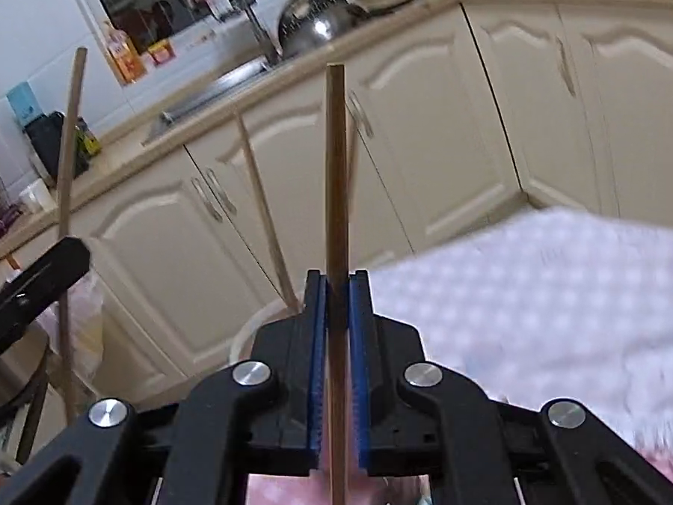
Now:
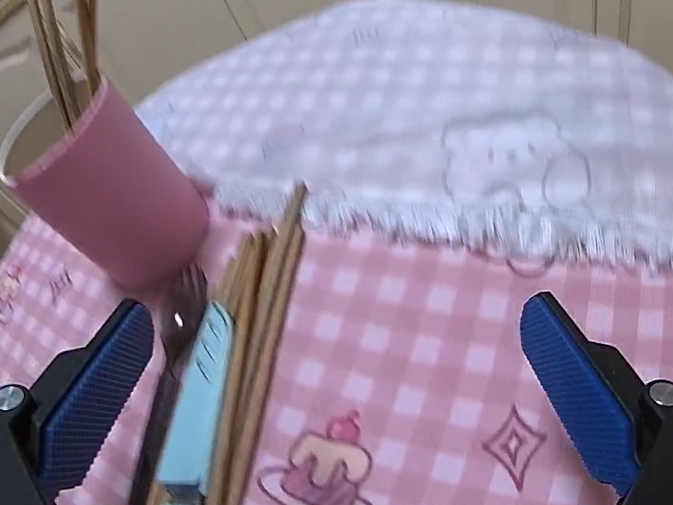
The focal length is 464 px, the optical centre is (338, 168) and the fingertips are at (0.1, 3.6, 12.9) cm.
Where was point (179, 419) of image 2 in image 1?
out of view
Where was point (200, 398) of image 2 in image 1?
out of view
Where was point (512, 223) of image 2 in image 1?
out of view
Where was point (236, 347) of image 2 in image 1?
out of view
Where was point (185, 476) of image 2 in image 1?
out of view
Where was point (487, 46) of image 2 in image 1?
[658, 269]
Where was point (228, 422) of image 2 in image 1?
out of view
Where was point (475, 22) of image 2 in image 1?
[647, 245]
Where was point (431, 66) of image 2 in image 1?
[611, 289]
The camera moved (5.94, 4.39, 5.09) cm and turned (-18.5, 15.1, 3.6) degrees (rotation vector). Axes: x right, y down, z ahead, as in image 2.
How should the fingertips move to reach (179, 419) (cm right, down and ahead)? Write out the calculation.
Match in image 1: out of view, so can't triangulate
Depth: about 18.7 cm
Right of the camera: about -7.5 cm
Down from the camera: about 11.9 cm
From the fingertips = (right, down, depth) - fingertips = (-7.5, 11.9, 18.7) - (0.1, 3.6, 12.9) = (-7.6, 8.3, 5.8) cm
Would the fingertips close on that exact spot? no
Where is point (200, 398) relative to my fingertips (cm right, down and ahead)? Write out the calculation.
Match in image 1: out of view, so can't triangulate
Depth: about 19.2 cm
Right of the camera: about -6.5 cm
Down from the camera: about 10.8 cm
From the fingertips = (right, down, depth) - fingertips = (-6.5, 10.8, 19.2) - (0.1, 3.6, 12.9) = (-6.6, 7.2, 6.3) cm
Would the fingertips close on that exact spot? no
